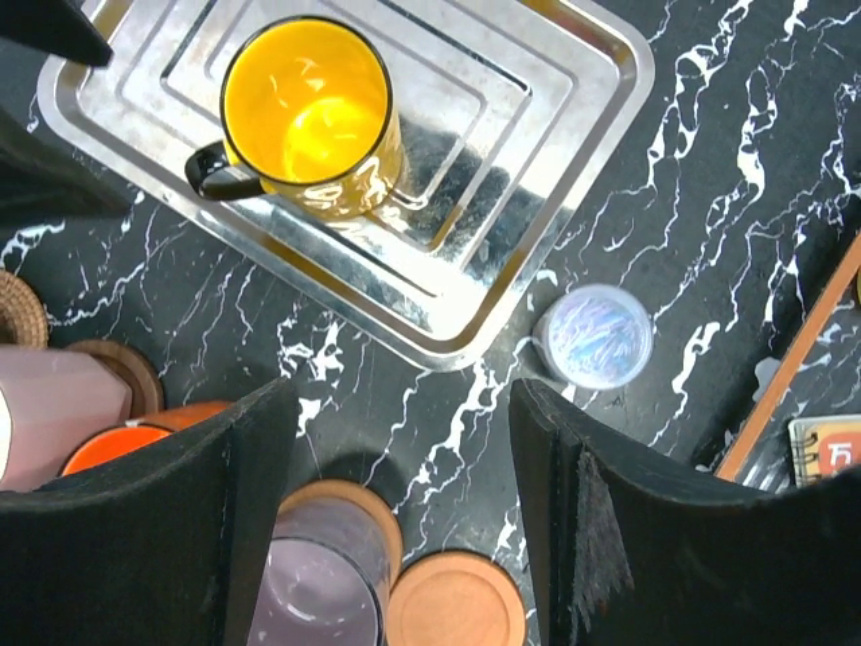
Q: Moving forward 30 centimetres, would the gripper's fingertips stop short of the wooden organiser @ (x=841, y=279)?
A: nope
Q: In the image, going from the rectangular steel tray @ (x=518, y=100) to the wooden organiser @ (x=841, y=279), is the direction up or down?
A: down
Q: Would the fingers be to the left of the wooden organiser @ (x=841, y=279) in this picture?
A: yep
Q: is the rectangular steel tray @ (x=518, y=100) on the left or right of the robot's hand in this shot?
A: right
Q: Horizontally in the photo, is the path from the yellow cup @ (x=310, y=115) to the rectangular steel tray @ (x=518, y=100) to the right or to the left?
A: right
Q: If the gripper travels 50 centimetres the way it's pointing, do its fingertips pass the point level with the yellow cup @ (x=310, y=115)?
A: yep
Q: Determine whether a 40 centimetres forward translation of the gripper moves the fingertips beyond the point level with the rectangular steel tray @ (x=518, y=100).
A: yep
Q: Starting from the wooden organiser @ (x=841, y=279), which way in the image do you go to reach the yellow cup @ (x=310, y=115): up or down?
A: up
